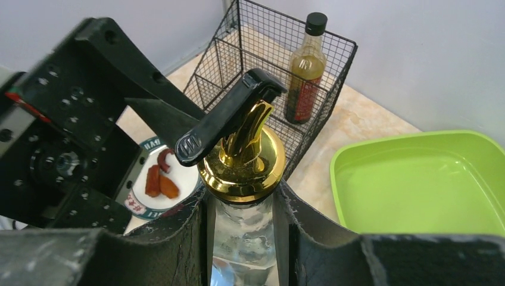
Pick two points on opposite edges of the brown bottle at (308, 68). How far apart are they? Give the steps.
True size ≈ 6.1 cm
Endpoints: (290, 66), (324, 70)
Apparent size = √((324 − 290)² + (70 − 66)²) = 34 px
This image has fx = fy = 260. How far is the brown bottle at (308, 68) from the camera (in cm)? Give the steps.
Depth = focal length × true size / apparent size = 260 × 6.1 / 34 = 46.6 cm
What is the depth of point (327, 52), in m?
0.675
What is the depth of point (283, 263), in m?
0.104
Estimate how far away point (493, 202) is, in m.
0.517
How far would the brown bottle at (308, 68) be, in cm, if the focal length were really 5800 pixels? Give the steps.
Depth = focal length × true size / apparent size = 5800 × 6.1 / 34 = 1040.6 cm
